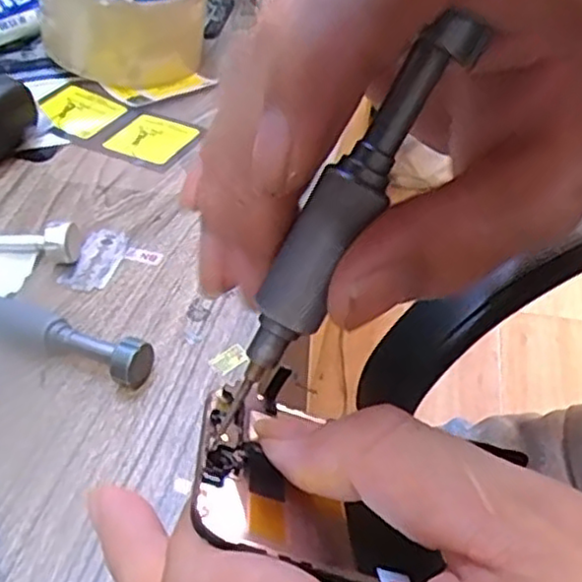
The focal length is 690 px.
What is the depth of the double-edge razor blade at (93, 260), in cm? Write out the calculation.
Edge pixels: (118, 231), (76, 290)
Physical size ~ 3.3 cm
Size in pixels = sqrt((118 - 76)**2 + (290 - 231)**2) = 72 px
Depth = focal length * physical size / size in pixels = 690 * 3.3 / 72 = 31.6 cm
